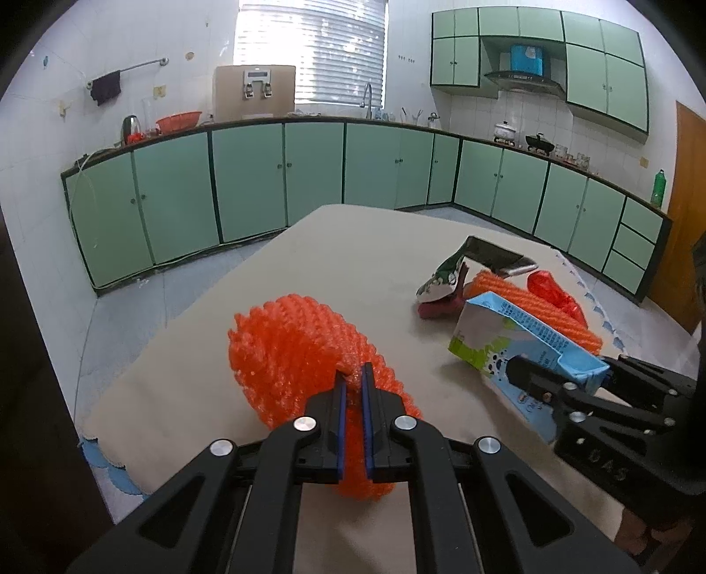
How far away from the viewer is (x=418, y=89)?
2133mm

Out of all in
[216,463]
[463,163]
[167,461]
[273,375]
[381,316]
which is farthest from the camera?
[463,163]

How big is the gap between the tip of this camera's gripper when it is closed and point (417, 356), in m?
0.103

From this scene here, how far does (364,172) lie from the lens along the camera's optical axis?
1778 mm

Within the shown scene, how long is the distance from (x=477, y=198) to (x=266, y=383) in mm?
2689

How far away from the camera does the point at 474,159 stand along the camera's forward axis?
2.127m

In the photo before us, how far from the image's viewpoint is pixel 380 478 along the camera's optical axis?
62 mm

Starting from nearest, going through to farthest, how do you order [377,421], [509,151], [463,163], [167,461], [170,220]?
[377,421] < [167,461] < [170,220] < [509,151] < [463,163]

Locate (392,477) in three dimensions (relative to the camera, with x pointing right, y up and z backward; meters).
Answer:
(0.010, -0.048, -0.062)

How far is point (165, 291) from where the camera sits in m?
1.129

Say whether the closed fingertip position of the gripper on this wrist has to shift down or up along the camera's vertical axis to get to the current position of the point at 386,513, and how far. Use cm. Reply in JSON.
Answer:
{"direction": "down", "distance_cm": 8.6}

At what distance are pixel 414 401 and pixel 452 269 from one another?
11.5 cm

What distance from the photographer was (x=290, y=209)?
161.2cm

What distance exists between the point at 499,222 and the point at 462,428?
8.237ft

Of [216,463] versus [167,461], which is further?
[167,461]

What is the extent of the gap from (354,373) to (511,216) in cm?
252.5

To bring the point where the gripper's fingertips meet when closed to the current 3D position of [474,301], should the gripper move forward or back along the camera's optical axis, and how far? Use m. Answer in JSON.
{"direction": "forward", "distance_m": 0.048}

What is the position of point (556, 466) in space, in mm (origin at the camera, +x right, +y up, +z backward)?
(143, -117, -124)

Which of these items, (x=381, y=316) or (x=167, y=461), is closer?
(x=167, y=461)

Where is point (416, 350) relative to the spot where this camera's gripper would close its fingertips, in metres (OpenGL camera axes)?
(0.053, -0.008, -0.094)

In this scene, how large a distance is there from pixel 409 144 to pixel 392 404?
221.6 centimetres

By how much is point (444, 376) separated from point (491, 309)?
6.7 centimetres

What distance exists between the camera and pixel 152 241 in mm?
1162

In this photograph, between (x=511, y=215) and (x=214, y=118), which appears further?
(x=511, y=215)

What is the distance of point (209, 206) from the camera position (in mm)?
1290

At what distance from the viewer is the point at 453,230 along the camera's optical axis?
480 mm

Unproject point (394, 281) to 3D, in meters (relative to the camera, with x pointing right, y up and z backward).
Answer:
(0.047, 0.023, -0.318)
